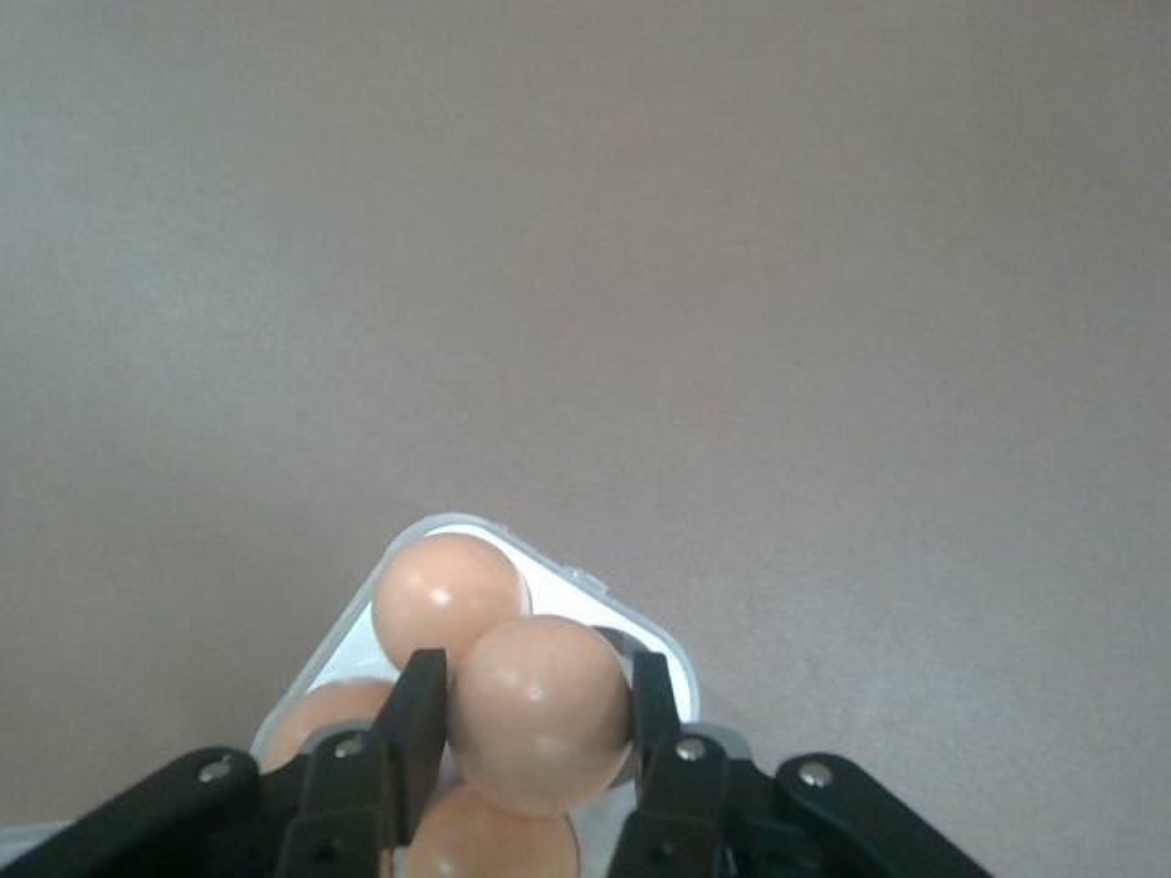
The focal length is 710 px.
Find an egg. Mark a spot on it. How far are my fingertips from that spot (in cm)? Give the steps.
Where the fingertips would meet: pixel (543, 699), depth ≈ 16.4 cm
Egg: pixel (538, 703), depth ≈ 14.7 cm
Ahead = object depth − fingertip depth = 14.7 − 16.4 = -1.7 cm
Right of the fingertips ≈ 0.0 cm
Down from the fingertips ≈ -0.5 cm
Straight-line distance = √(ahead² + right² + down²) = √((-1.7)² + 0.0² + (-0.5)²) = 1.8 cm
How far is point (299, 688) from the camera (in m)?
0.197
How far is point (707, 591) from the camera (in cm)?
23.0
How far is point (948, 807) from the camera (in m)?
0.202
